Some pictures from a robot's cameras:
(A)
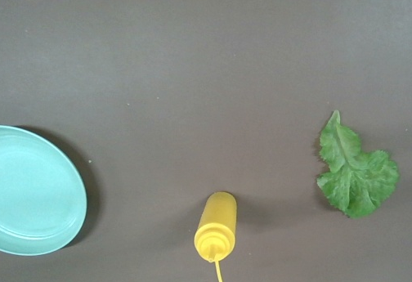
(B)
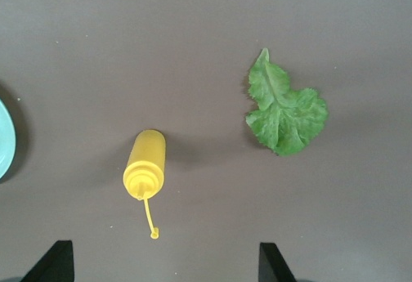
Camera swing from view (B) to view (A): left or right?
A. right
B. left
B. left
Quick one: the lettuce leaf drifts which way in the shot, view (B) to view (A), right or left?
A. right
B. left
A. right
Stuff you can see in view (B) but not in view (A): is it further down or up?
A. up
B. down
B. down
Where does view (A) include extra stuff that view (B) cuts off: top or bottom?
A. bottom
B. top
B. top
